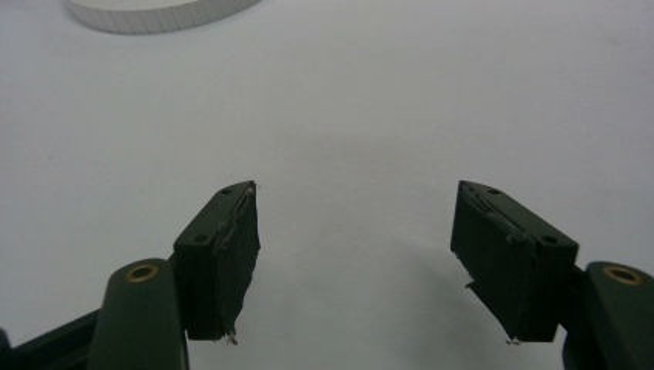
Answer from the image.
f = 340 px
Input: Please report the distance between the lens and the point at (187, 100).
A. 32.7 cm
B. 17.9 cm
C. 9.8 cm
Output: B
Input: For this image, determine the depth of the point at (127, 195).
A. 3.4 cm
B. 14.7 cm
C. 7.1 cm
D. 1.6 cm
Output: B
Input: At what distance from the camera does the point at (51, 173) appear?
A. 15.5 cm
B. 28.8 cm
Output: A
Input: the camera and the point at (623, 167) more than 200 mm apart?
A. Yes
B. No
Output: B
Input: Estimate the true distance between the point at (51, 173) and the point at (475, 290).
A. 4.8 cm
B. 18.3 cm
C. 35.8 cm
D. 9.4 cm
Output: B
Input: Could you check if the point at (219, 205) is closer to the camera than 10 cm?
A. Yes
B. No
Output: A
